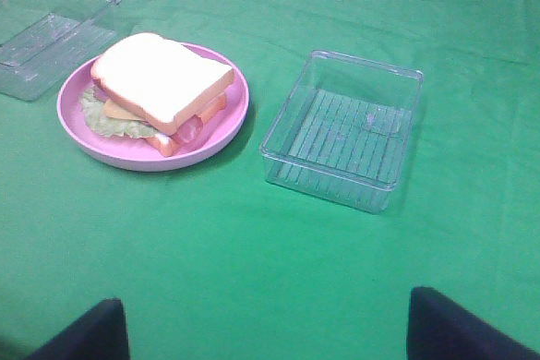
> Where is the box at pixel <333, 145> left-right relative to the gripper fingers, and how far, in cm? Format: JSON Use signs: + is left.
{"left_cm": -8.9}
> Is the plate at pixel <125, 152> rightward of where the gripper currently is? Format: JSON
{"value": false}
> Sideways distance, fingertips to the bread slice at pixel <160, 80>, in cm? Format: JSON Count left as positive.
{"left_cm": 9.7}
